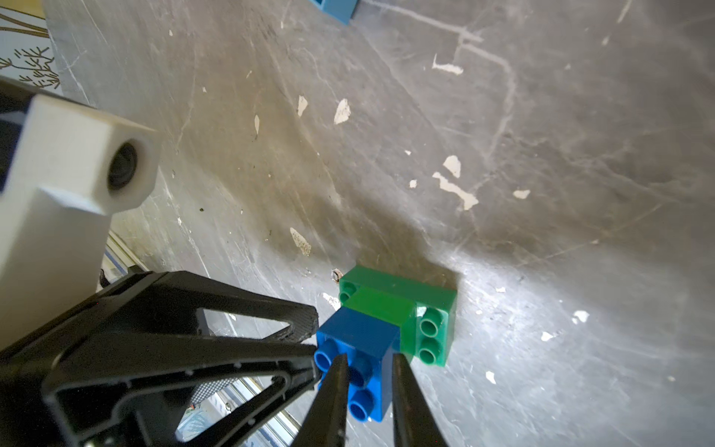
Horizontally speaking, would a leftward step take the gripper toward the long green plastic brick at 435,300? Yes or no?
no
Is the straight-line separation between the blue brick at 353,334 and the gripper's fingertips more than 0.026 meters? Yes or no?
no
